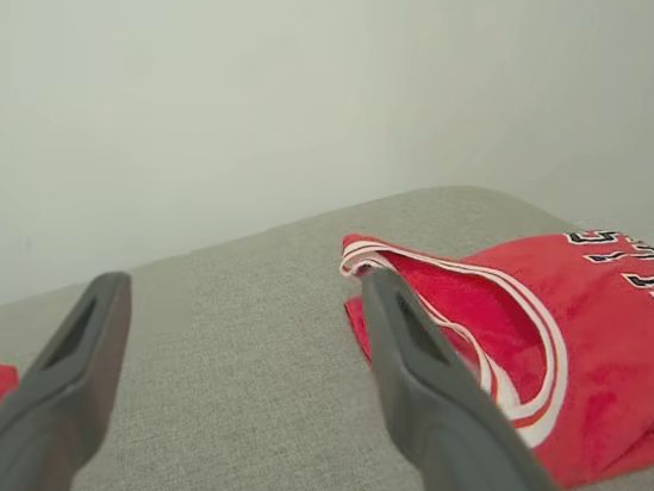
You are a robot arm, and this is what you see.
Q: How far away from the viewer does pixel (157, 110) sit? [m]
A: 0.618 m.
Q: Pixel (159, 297) to pixel (587, 367), how far? [m]
A: 0.289 m.
Q: Is pixel (241, 61) farther from the camera than pixel (620, 159), or is it the other way around?
A: Pixel (620, 159).
Q: Which is the more faraway one, pixel (340, 336) or pixel (587, 367)?
A: Pixel (340, 336).
Q: Find the distance between pixel (78, 399) and the camera. [m]
A: 0.080 m.
Q: What's the distance to pixel (159, 297) from the camera position? [m]
A: 0.425 m.
Q: Give an estimate of the distance between pixel (340, 336) and pixel (241, 61). [m]
A: 0.387 m.
